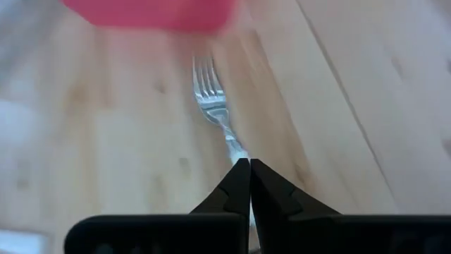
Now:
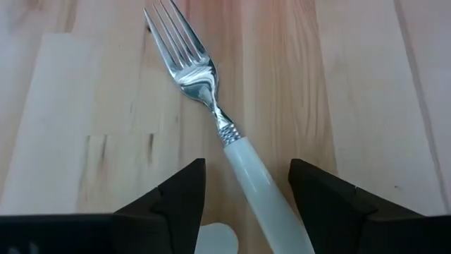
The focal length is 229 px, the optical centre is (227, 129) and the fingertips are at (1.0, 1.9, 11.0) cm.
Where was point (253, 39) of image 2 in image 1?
[231, 79]
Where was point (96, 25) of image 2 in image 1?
[127, 96]
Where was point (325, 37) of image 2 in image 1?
[274, 64]
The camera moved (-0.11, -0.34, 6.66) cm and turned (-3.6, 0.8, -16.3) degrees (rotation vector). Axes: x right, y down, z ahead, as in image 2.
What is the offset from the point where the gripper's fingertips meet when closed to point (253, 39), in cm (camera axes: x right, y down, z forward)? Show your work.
In image 1: (231, 79)
Lens distortion: small
Corrected for the turn = (231, 79) rotated by (3.6, -0.8, 16.3) degrees = (244, 67)
Parallax in y = 67 - 39 = 28 px
Pixels from centre = 67 - 129 = -62 px
Depth = (focal length × move down - pixels from centre × move ahead) / parallax = (229 × (-0.34) - (-62) × 6.66) / 28 = (-77.86 - (-412.92)) / 28 = 335.06 / 28 = 12.0 cm
Right of the camera = (x - centre x) × depth / focal length = (253 - 227) × 12.0 / 229 = 1.4 cm
Down from the camera = (y - centre y) × depth / focal length = (39 - 129) × 12.0 / 229 = -4.7 cm
From the fingertips = (right, down, depth) - fingertips = (1.4, -4.7, 12.0) - (1.0, 1.9, 11.0) = (0.4, -6.6, 1.0) cm
If I closed now, would that point be between the fingertips? no
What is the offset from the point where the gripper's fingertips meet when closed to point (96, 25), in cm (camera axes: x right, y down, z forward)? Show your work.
In image 1: (127, 96)
Lens distortion: small
Corrected for the turn = (127, 96) rotated by (3.6, -0.8, 16.3) degrees = (137, 53)
Parallax in x = 137 - 96 = 41 px
Pixels from centre = 137 - 227 = -90 px
Depth = (focal length × move right - pixels from centre × move ahead) / parallax = (229 × (-0.11) - (-90) × 6.66) / 41 = (-25.19 - (-599.4)) / 41 = 574.21 / 41 = 14.0 cm
Right of the camera ≈ -8.2 cm
Down from the camera ≈ -6.4 cm
From the fingertips = (right, down, depth) - fingertips = (-8.2, -6.4, 14.0) - (1.0, 1.9, 11.0) = (-9.2, -8.3, 3.0) cm
If I closed now, would that point be between the fingertips? no
